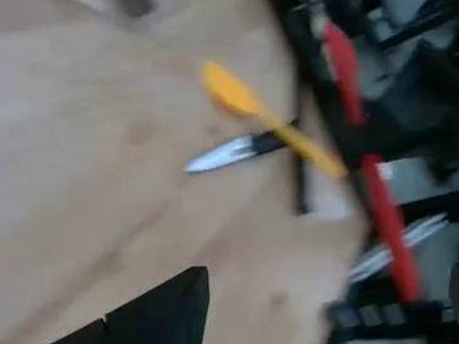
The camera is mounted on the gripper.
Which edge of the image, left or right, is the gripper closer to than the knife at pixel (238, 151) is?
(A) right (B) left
(A)
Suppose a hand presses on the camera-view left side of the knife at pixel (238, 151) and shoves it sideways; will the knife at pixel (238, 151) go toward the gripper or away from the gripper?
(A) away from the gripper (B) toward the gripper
(B)
